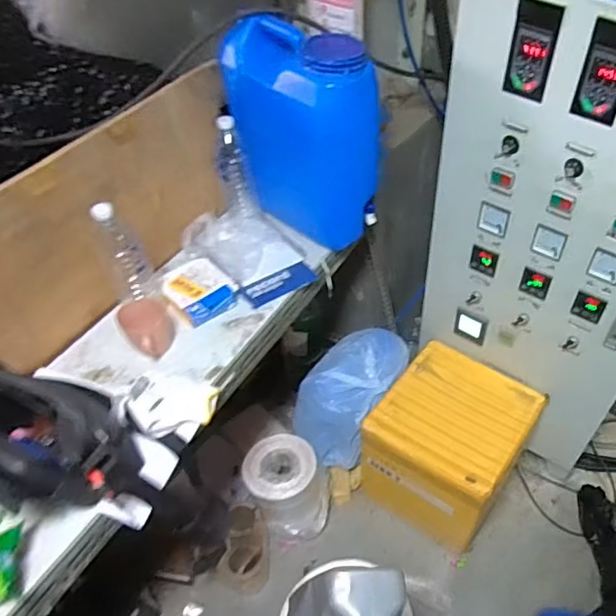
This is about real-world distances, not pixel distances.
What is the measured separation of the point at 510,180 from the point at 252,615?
132.1 centimetres

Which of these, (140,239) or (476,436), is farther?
(476,436)

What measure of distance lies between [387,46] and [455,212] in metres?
0.586

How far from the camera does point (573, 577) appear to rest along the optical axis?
1.496 metres

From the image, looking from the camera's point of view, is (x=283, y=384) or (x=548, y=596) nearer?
(x=548, y=596)

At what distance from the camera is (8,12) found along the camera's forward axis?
1.560m

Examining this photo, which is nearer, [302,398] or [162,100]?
[162,100]

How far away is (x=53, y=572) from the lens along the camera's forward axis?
33.02 inches

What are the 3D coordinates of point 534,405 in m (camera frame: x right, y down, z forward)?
(0.647, 0.276, 1.421)

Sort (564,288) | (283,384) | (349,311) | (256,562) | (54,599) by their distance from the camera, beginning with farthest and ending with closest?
1. (283,384)
2. (349,311)
3. (256,562)
4. (564,288)
5. (54,599)

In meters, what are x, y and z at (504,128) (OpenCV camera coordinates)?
(0.406, -0.364, 1.096)

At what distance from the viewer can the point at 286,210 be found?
137.3 cm

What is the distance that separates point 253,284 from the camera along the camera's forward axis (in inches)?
48.61

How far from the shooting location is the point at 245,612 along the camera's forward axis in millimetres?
1455

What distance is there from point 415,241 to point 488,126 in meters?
0.671

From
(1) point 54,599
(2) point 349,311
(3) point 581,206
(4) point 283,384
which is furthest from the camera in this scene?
(4) point 283,384

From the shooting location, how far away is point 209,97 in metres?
1.190

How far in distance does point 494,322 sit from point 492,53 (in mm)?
672

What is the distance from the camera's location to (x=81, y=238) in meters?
1.067

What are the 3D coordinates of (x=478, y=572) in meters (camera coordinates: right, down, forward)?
(0.535, 0.839, 1.535)

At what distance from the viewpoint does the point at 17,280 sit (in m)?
0.993

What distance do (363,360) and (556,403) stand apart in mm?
584

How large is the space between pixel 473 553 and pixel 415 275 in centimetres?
94.7
